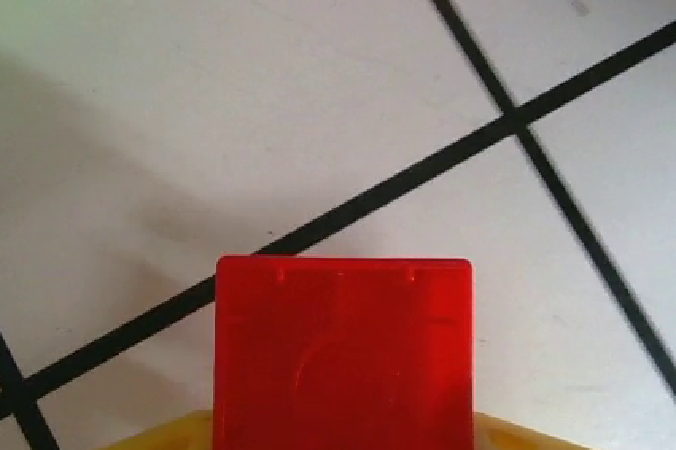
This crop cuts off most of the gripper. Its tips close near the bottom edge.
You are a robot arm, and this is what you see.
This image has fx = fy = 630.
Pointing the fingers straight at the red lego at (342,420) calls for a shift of 0.0 inches right and 1.5 inches up.
